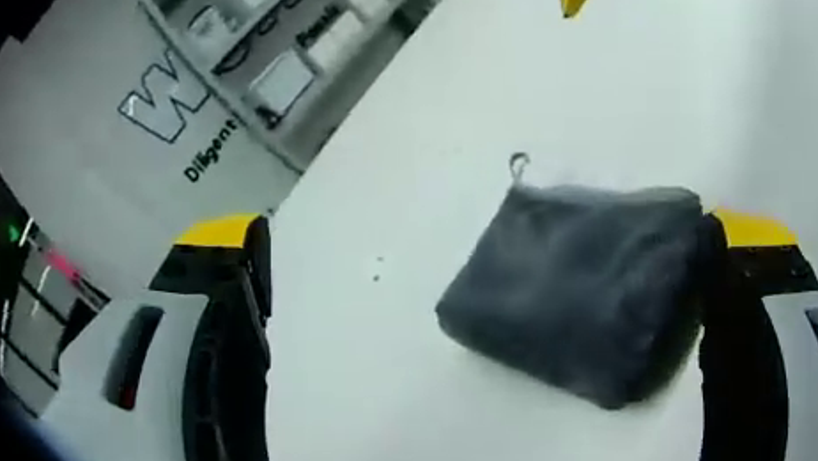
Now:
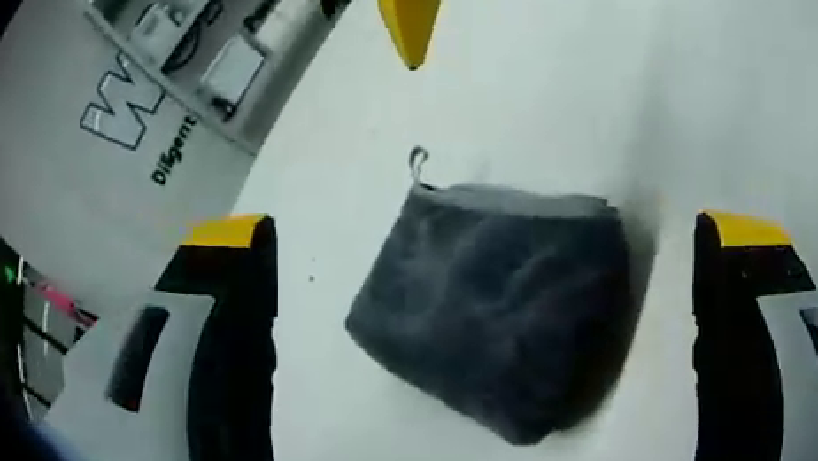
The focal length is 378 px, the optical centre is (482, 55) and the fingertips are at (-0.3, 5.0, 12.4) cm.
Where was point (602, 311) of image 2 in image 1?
[685, 289]
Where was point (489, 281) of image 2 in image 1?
[588, 262]
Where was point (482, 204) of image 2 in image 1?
[580, 199]
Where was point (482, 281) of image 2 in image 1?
[581, 264]
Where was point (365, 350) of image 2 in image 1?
[451, 332]
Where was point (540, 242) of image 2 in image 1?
[634, 229]
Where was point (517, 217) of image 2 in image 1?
[614, 208]
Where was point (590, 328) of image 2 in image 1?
[675, 301]
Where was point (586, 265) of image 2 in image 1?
[674, 245]
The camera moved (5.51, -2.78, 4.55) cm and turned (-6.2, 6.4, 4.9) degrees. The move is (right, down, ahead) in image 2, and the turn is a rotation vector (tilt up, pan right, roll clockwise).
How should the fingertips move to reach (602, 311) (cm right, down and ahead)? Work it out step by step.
Match in image 1: (685, 289)
Lens distortion: significant, but it mostly cancels in the depth
With the camera's turn undone = (685, 289) rotated by (6.2, -6.4, -4.9) degrees = (640, 211)
Parallax in y = 211 - 311 = -100 px
Pixels from centre = 211 - 55 = 156 px
Depth = (focal length × move down - pixels from centre × move ahead) / parallax = (378 × (-2.78) - 156 × 4.55) / (-100) = (-1050.84 - 709.8) / (-100) = -1760.64 / (-100) = 17.6 cm
Right of the camera ≈ 7.0 cm
Down from the camera ≈ 15.0 cm
Offset = (right, down, depth) - fingertips = (7.0, 15.0, 17.6) - (-0.3, 5.0, 12.4) = (7.3, 10.0, 5.2) cm
Is that point where the fingertips would close? no
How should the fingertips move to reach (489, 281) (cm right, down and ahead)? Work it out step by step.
Match in image 1: (588, 262)
Lens distortion: significant, but it mostly cancels in the depth
With the camera's turn undone = (588, 262) rotated by (6.2, -6.4, -4.9) degrees = (554, 200)
Parallax in y = 200 - 281 = -81 px
Pixels from centre = 200 - 55 = 145 px
Depth = (focal length × move down - pixels from centre × move ahead) / parallax = (378 × (-2.78) - 145 × 4.55) / (-81) = (-1050.84 - 659.75) / (-81) = -1710.59 / (-81) = 21.1 cm
Right of the camera ≈ 0.4 cm
Down from the camera ≈ 14.4 cm
Offset = (right, down, depth) - fingertips = (0.4, 14.4, 21.1) - (-0.3, 5.0, 12.4) = (0.7, 9.4, 8.7) cm
Is that point where the fingertips would close? no
